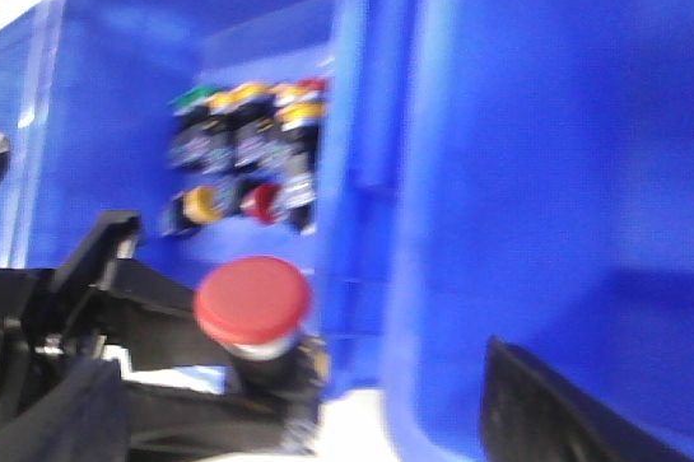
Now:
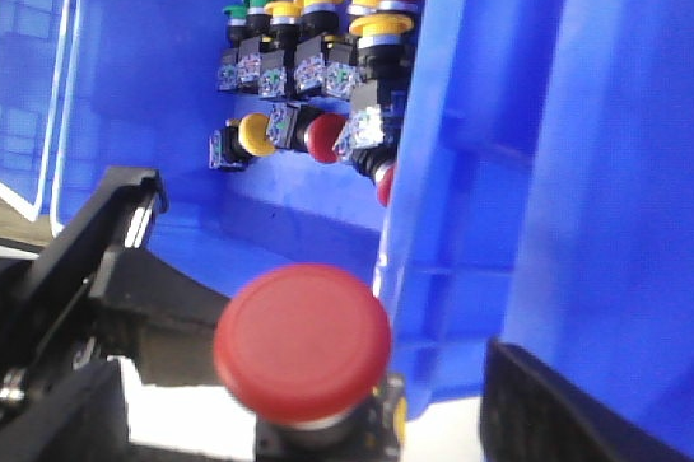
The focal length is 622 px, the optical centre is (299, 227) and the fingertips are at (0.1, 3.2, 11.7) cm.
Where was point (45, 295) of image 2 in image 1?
[66, 293]
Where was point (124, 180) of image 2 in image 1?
[113, 219]
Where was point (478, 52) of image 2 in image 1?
[368, 126]
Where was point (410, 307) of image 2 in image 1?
[332, 306]
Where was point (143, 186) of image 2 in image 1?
[129, 223]
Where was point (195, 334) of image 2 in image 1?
[177, 316]
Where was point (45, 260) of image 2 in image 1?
[64, 269]
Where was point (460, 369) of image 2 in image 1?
[371, 361]
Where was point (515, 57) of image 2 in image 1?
[395, 128]
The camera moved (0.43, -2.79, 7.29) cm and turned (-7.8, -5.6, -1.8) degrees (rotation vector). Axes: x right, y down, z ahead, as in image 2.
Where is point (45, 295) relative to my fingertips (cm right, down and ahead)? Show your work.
Match in image 1: (66, 293)
Lens distortion: small
Without the rotation = (66, 293) rotated by (7.8, 5.6, 1.8) degrees = (133, 201)
Parallax in y = 201 - 295 = -94 px
Pixels from centre = 201 - 227 = -26 px
Depth = (focal length * move down - pixels from centre * move ahead) / parallax = (622 * (-2.79) - (-26) * 7.29) / (-94) = (-1735.38 - (-189.54)) / (-94) = -1545.84 / (-94) = 16.4 cm
Right of the camera = (x - centre x) * depth / focal length = (45 - 299) * 16.4 / 622 = -6.7 cm
Down from the camera = (y - centre y) * depth / focal length = (295 - 227) * 16.4 / 622 = 1.8 cm
From the fingertips = (right, down, depth) - fingertips = (-6.7, 1.8, 16.4) - (0.1, 3.2, 11.7) = (-6.8, -1.4, 4.7) cm
Between the fingers? no
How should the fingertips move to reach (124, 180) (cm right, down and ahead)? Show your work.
Match in image 1: (113, 219)
Lens distortion: small
Without the rotation = (113, 219) rotated by (7.8, 5.6, 1.8) degrees = (178, 130)
Parallax in x = 178 - 124 = 54 px
Pixels from centre = 178 - 299 = -121 px
Depth = (focal length * move right - pixels from centre * move ahead) / parallax = (622 * 0.43 - (-121) * 7.29) / 54 = (267.46 - (-882.09)) / 54 = 1149.55 / 54 = 21.3 cm
Right of the camera = (x - centre x) * depth / focal length = (124 - 299) * 21.3 / 622 = -6.0 cm
Down from the camera = (y - centre y) * depth / focal length = (180 - 227) * 21.3 / 622 = -1.6 cm
From the fingertips = (right, down, depth) - fingertips = (-6.0, -1.6, 21.3) - (0.1, 3.2, 11.7) = (-6.1, -4.8, 9.6) cm
Between the fingers? no
